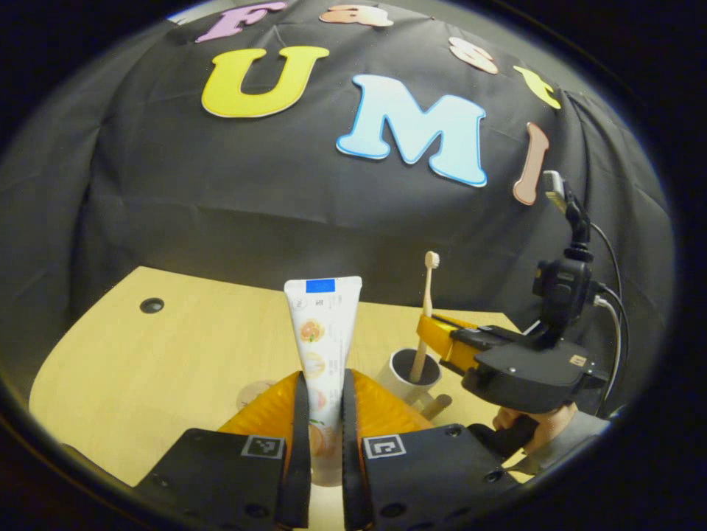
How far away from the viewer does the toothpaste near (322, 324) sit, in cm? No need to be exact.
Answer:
10cm.
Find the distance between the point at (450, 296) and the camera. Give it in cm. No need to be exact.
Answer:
70cm.
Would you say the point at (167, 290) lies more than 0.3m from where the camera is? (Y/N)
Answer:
Y.
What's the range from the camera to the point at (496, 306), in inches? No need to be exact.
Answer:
30in.
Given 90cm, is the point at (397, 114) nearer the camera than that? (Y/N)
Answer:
Y.
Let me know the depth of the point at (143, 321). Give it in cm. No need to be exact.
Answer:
33cm.
